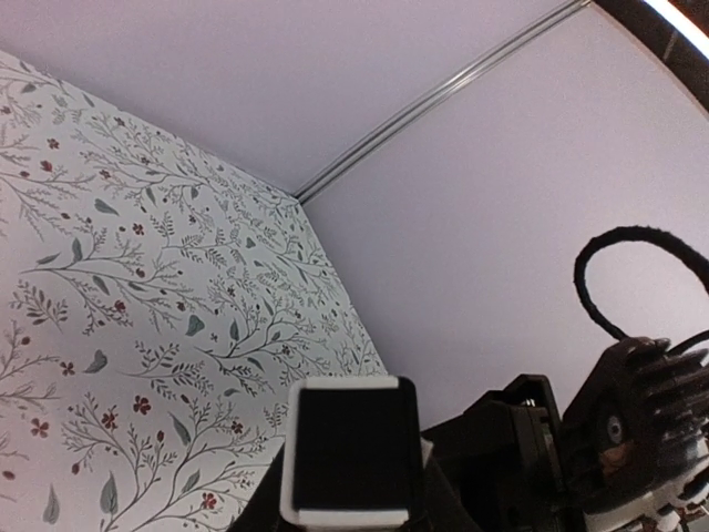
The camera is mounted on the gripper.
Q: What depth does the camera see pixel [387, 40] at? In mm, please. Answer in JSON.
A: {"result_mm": 626}
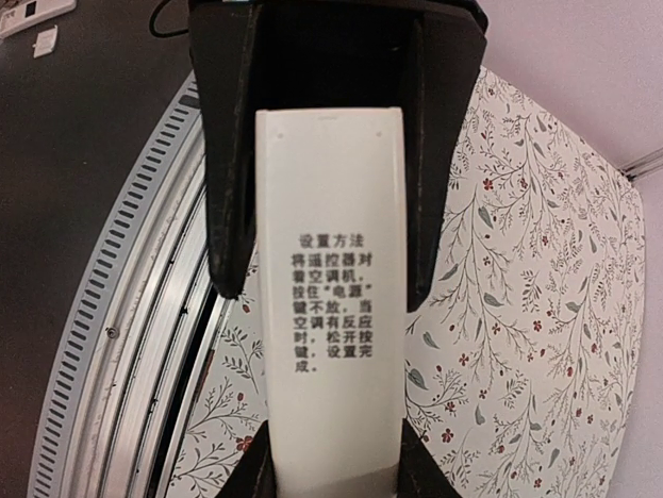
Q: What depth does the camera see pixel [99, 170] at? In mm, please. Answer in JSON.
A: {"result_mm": 331}
